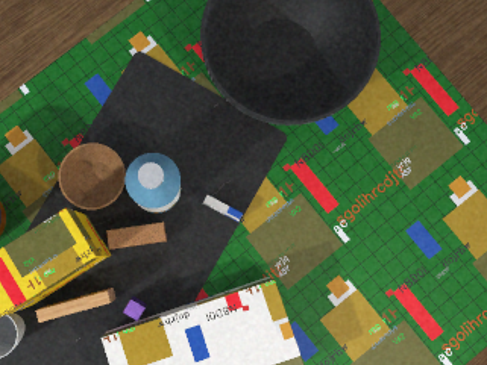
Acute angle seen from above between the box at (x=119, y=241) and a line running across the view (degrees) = 9°
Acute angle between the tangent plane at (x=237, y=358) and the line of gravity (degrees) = 90°
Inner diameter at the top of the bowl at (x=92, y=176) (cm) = 8.6 cm
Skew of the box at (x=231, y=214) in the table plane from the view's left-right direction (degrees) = 28°
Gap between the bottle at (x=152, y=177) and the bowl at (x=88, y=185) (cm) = 0.8 cm
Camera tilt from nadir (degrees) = 8°
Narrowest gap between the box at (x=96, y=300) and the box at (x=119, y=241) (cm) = 5.3 cm
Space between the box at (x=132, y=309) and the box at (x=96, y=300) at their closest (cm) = 1.9 cm
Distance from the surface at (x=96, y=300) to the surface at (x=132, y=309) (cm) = 5.3 cm
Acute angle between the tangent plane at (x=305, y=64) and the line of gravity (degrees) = 90°
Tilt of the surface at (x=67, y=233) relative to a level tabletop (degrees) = 0°
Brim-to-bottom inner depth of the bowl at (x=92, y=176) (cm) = 3.9 cm
